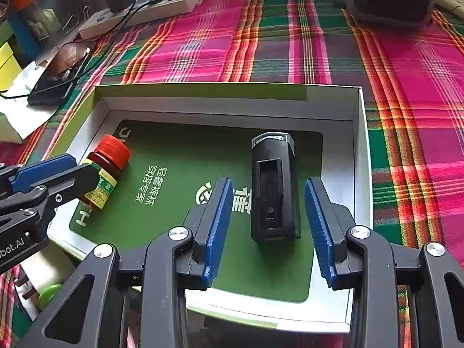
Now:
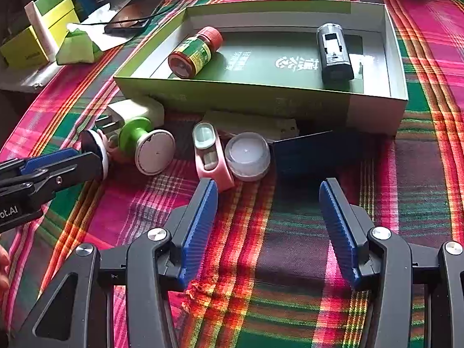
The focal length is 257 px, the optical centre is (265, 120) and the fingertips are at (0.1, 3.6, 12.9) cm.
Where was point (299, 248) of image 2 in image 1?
out of view
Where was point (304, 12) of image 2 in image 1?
[242, 97]
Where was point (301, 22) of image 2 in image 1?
[239, 109]
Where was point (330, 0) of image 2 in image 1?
[281, 68]
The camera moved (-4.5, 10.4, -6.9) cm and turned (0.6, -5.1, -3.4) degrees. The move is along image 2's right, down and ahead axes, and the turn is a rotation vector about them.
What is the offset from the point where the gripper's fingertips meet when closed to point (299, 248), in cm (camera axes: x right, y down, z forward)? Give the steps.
In image 1: out of view, so can't triangulate
Depth ≈ 12.6 cm
Right of the camera ≈ 1.8 cm
Down from the camera ≈ 6.9 cm
Offset = (right, down, depth) - fingertips = (1.8, 6.9, 12.6) - (0.1, 3.6, 12.9) = (1.7, 3.3, -0.3) cm
Between the fingers? no
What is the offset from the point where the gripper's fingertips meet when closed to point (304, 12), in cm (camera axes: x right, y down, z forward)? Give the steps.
In image 1: (242, 97)
Lens distortion: too large to triangulate
Depth ≈ 26.1 cm
Right of the camera ≈ 4.2 cm
Down from the camera ≈ -11.8 cm
Offset = (right, down, depth) - fingertips = (4.2, -11.8, 26.1) - (0.1, 3.6, 12.9) = (4.1, -15.4, 13.2) cm
Between the fingers? no
